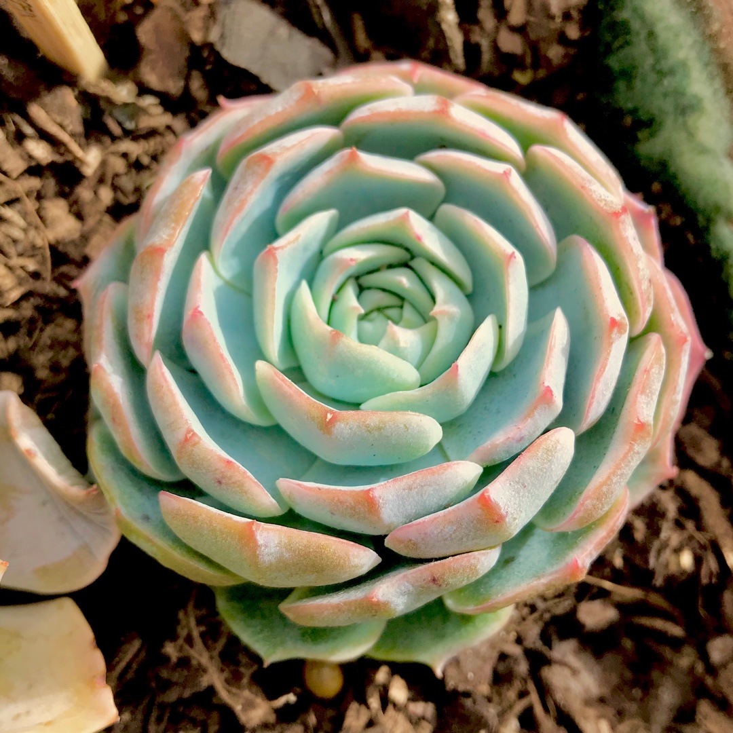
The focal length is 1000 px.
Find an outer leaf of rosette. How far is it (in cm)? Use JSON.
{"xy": [387, 592], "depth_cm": 14.0}
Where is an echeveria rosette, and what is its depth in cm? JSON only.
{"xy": [383, 361], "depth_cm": 14.9}
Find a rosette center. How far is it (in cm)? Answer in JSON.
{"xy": [382, 309], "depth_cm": 16.7}
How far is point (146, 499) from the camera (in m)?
0.155
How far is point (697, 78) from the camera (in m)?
0.188
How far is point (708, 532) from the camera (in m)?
0.189
